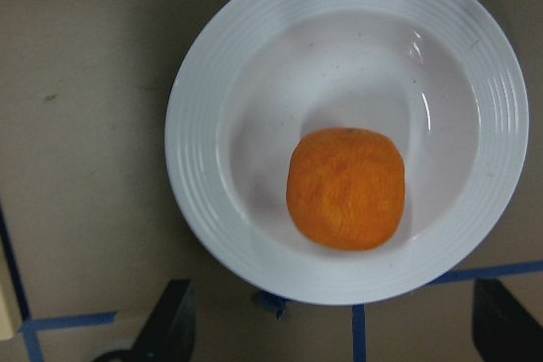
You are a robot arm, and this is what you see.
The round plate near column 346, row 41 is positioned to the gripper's right.
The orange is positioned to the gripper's right.
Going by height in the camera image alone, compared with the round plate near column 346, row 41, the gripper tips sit lower.
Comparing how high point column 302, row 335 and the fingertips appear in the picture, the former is lower.
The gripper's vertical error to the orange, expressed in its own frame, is 20 millimetres up.
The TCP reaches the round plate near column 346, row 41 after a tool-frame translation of 22 millimetres right, 99 millimetres up and 149 millimetres forward.
